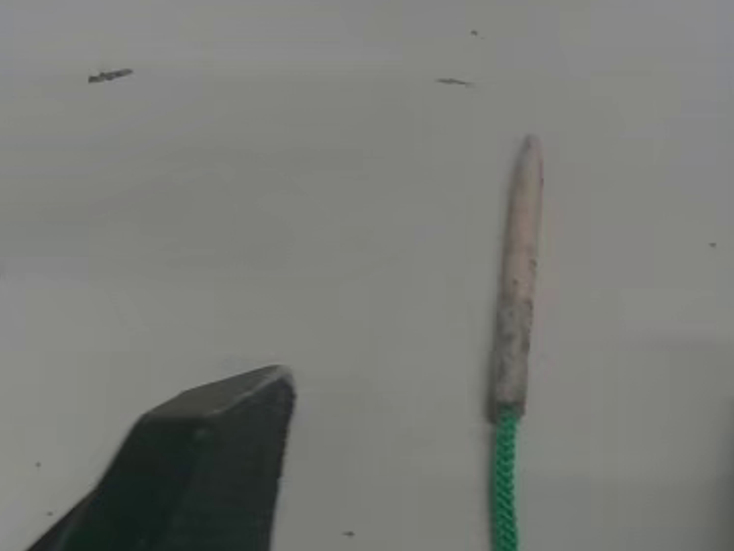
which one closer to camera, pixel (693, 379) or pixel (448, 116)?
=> Pixel (693, 379)
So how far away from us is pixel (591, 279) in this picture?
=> 11.3 cm
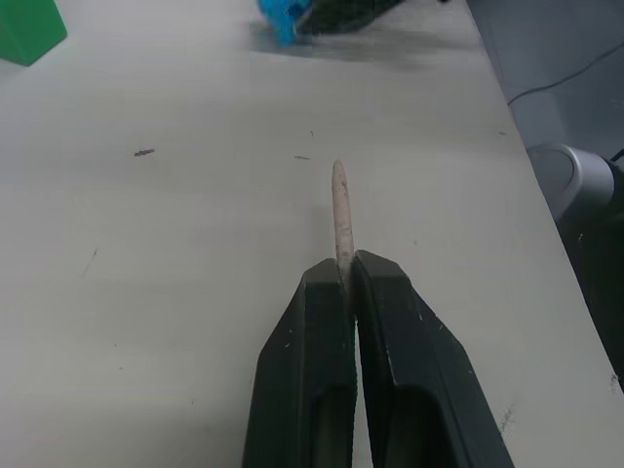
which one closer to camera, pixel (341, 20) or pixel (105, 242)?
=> Pixel (105, 242)
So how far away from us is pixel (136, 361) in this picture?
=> 10.3 cm
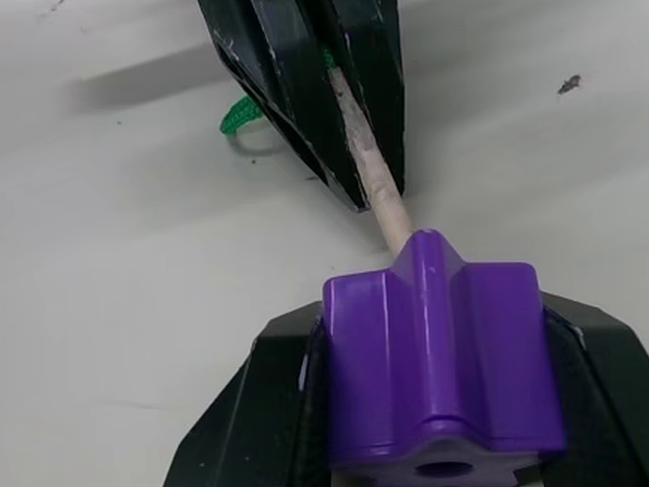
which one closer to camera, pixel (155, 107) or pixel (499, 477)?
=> Pixel (499, 477)
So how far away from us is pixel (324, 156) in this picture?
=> 10.1 cm
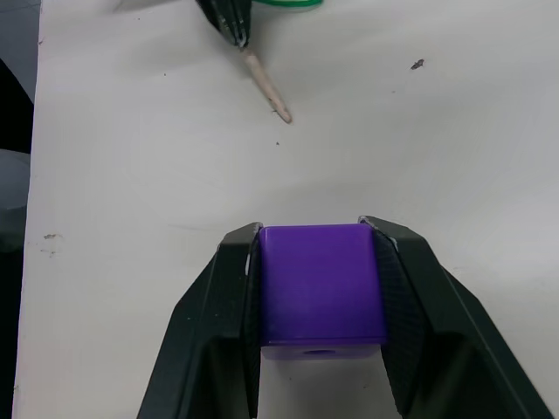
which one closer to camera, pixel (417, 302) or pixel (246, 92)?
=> Pixel (417, 302)
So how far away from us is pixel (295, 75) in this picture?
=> 14.2 cm
